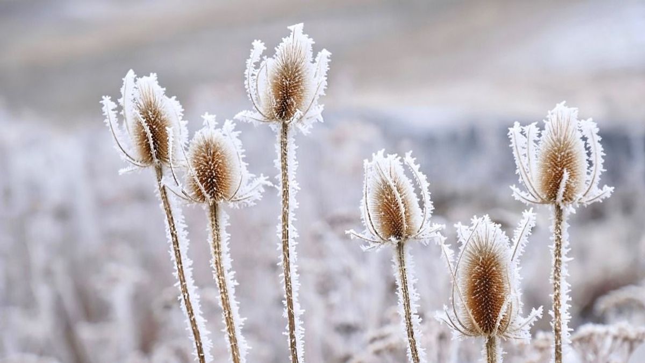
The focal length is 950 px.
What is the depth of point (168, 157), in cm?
63.5
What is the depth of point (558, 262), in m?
0.598
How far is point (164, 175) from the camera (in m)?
0.636
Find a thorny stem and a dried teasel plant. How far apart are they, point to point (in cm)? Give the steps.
Thorny stem: pixel (222, 282), depth: about 62.4 cm
Dried teasel plant: pixel (158, 152), depth: about 63.2 cm
Gap across the image: about 9.6 cm
Depth gap = 63.2 - 62.4 = 0.8 cm
Straight-line distance = sqrt(gap across the image^2 + depth gap^2) = sqrt(9.6^2 + 0.8^2) = 9.6 cm
